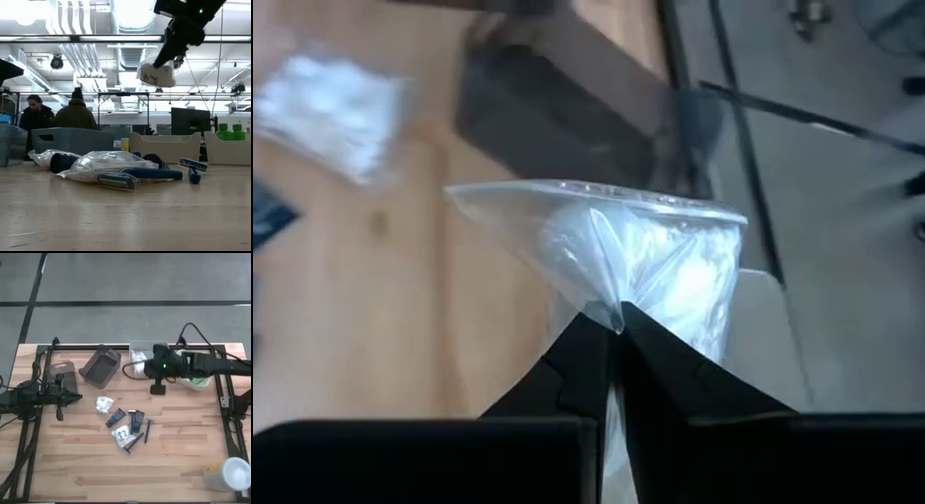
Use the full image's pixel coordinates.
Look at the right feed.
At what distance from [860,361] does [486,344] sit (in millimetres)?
1884

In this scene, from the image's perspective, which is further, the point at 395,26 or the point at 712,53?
the point at 712,53

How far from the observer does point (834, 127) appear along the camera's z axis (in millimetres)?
2255

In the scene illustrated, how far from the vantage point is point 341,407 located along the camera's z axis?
264 mm

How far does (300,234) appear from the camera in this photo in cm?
28.2

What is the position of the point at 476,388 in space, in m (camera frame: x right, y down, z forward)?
(-0.076, 0.091, 0.303)

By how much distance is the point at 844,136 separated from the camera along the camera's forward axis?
7.436 feet

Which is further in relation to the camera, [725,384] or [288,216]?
[288,216]

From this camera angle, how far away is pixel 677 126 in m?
0.421

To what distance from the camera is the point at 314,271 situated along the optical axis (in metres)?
0.279

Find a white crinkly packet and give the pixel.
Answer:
(639,273)

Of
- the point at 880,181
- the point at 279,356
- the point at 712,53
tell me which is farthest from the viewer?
the point at 880,181

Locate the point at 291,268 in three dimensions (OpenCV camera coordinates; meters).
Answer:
(-0.184, 0.010, 0.273)

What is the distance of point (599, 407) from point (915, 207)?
2.824 meters

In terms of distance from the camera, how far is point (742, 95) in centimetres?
199.9

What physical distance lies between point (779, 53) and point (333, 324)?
2465mm

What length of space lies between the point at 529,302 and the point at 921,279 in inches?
94.92

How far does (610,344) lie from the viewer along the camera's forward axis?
0.086m
